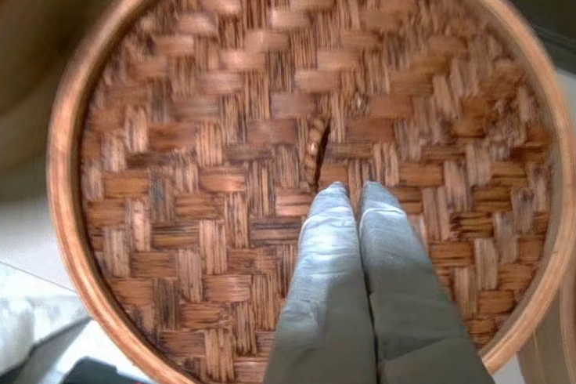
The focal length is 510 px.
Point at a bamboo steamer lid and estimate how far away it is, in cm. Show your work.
Location: (308, 59)
Endpoints: (53, 217), (565, 107)
Apparent span = sqrt((565 - 53)^2 + (217 - 107)^2) = 524 px
Actual span: about 27.3 cm
Depth = focal length * actual span / apparent span = 510 * 27.3 / 524 = 26.6 cm
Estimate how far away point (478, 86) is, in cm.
27.1
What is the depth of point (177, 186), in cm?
25.5
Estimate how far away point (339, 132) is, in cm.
25.9
